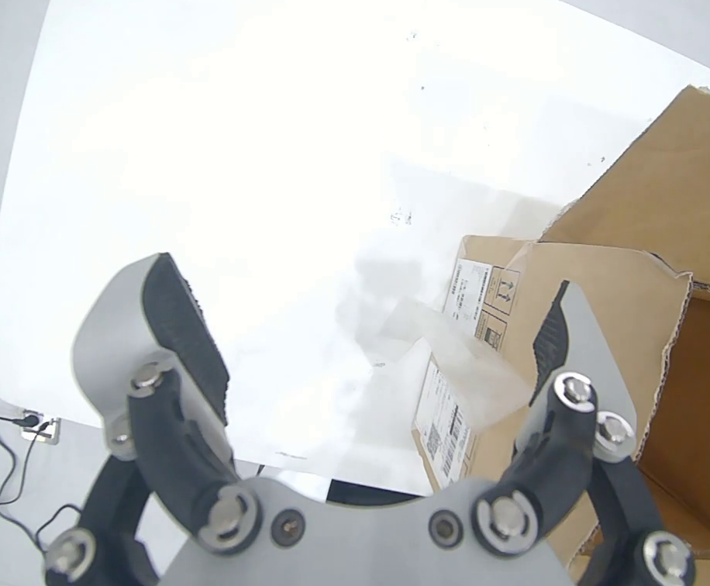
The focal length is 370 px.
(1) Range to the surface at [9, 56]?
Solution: Roughly 87.7 cm
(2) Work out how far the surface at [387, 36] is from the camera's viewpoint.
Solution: Roughly 36.3 cm
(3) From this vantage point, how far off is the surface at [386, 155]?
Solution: Roughly 38.5 cm
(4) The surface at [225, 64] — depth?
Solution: Roughly 36.0 cm
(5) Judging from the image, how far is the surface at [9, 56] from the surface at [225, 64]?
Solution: Roughly 99.8 cm
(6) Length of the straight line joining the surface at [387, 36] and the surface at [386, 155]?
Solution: Roughly 12.3 cm
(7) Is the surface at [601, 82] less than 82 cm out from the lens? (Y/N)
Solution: Y
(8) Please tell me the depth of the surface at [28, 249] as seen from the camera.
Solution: Roughly 38.2 cm
